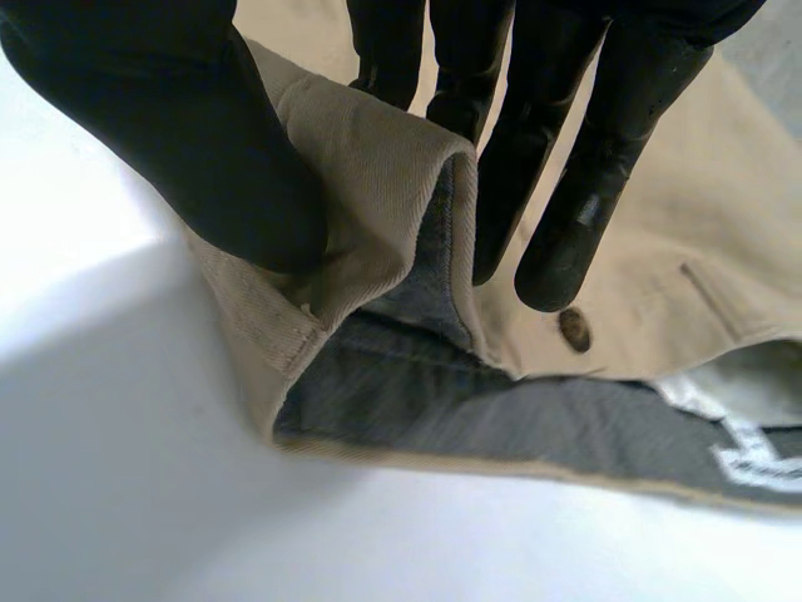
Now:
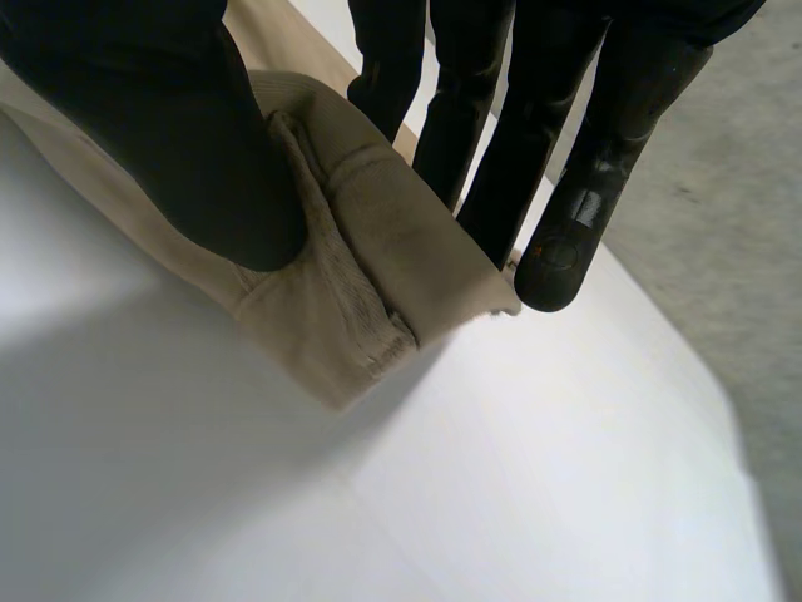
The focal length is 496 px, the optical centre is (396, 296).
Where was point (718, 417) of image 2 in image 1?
out of view
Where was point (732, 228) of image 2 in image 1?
out of view
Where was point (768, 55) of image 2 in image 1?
out of view
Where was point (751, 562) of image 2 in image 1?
out of view
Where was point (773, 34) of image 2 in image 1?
out of view
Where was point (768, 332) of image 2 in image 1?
out of view
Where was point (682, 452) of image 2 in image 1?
out of view
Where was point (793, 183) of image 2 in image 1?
out of view
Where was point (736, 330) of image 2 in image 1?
out of view
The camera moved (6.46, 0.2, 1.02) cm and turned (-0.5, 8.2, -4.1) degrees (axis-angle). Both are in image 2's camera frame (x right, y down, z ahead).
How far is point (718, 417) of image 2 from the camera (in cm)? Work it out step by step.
In image 1: out of view, so can't triangulate
Estimated depth ≈ 53.2 cm
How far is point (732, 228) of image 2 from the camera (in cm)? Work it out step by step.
In image 1: out of view, so can't triangulate
Estimated depth ≈ 55.7 cm
